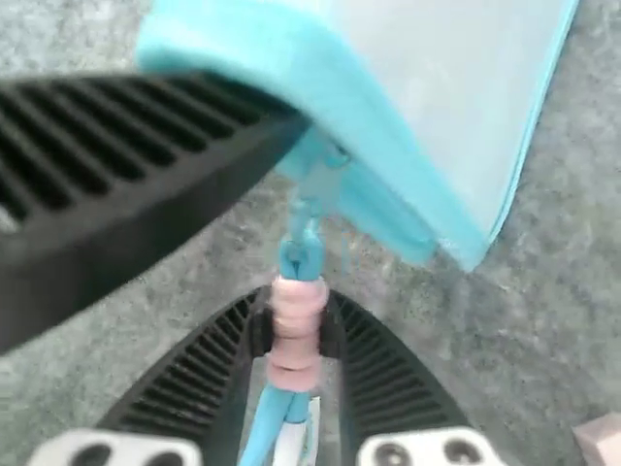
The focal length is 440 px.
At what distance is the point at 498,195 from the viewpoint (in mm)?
171

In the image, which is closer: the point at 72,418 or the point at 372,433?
the point at 372,433

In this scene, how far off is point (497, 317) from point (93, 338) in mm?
153

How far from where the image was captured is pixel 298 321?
0.12m

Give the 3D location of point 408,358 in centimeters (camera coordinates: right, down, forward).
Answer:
(2.1, 2.9, 10.2)

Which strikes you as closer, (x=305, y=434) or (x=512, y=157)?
(x=305, y=434)

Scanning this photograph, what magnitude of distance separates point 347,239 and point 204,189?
0.11m

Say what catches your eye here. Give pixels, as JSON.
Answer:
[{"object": "pouch", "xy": [437, 116]}]

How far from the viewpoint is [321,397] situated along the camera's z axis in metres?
0.15

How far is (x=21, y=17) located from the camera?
192 millimetres

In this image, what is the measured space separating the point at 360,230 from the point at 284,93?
0.10 m

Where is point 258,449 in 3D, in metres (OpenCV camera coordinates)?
(-0.019, 0.067, 0.137)

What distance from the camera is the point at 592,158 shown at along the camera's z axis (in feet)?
0.57

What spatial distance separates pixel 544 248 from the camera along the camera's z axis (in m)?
0.17

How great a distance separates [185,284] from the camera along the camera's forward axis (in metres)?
0.17

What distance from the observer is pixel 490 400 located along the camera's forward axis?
6.16 inches

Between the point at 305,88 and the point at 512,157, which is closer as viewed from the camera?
the point at 305,88
